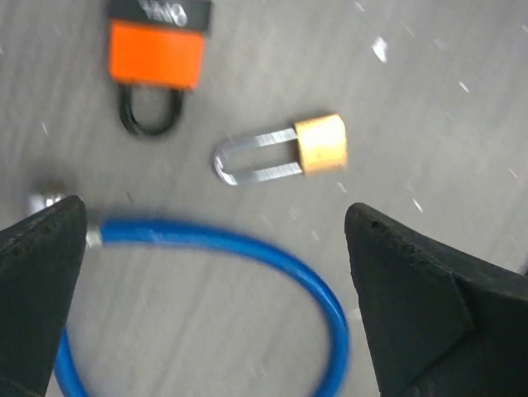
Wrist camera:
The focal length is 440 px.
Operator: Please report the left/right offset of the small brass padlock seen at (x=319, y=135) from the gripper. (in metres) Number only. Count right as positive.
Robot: 0.057
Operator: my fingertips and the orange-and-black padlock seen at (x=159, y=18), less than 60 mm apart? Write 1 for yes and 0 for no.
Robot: 0
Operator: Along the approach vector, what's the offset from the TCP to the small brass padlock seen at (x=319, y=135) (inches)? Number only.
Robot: 3.1
